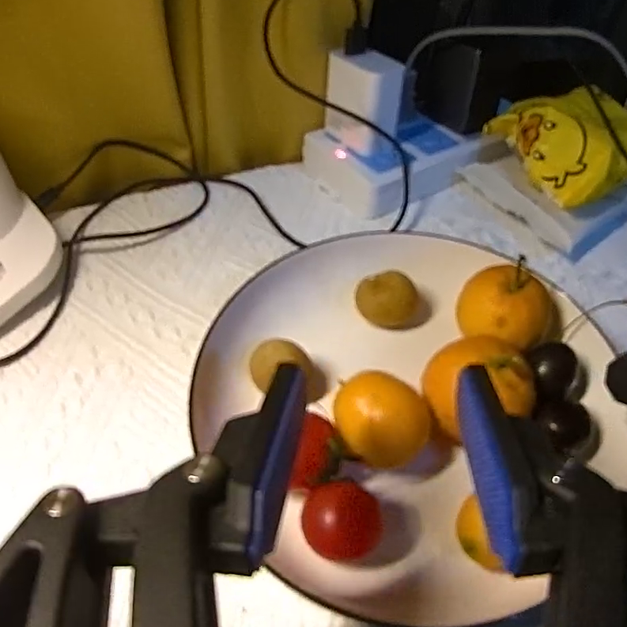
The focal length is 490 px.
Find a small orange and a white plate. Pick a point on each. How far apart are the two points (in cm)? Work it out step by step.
Small orange: pixel (383, 420), depth ≈ 15.8 cm
White plate: pixel (418, 580), depth ≈ 13.8 cm
Gap in the image plane ≈ 5.6 cm
Depth gap = 15.8 − 13.8 = 2.0 cm
Total distance = √(gap in the image plane² + depth gap²) = √(5.6² + 2.0²) = 5.9 cm
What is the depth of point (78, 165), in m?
0.254
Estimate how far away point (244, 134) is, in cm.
29.8
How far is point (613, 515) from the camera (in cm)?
6.3
